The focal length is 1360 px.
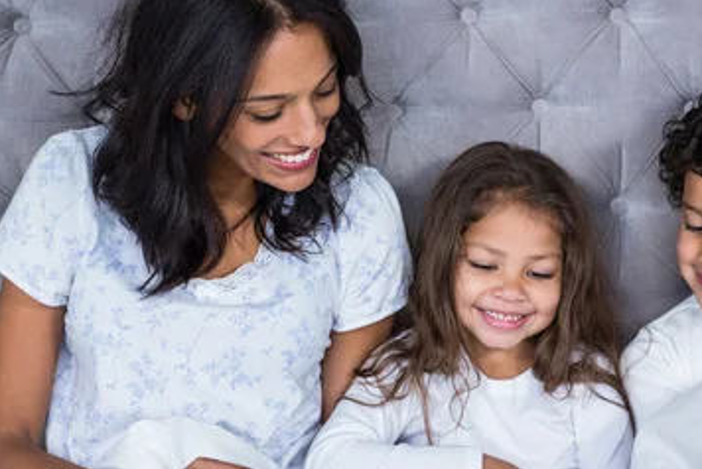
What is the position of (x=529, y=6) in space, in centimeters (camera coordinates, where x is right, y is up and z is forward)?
(24, 31, 182)

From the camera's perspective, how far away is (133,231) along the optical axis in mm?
1696

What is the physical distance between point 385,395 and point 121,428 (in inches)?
13.1

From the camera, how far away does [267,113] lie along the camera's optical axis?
156 cm

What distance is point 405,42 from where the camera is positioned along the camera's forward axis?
1.84 m

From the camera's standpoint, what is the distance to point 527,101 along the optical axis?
184 centimetres

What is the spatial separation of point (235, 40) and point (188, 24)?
6cm

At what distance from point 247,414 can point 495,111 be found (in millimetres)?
523

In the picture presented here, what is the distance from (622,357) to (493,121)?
1.18ft

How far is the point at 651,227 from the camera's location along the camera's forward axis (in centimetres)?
183

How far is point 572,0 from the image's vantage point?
1810mm

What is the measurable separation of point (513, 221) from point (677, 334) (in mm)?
269

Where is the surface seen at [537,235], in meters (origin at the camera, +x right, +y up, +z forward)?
(0.24, 0.00, 1.73)

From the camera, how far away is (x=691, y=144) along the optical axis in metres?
1.70

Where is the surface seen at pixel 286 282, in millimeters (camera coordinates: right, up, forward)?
(-80, -61, 1718)

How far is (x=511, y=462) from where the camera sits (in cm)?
176

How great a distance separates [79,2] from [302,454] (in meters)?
0.69

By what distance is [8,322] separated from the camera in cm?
169
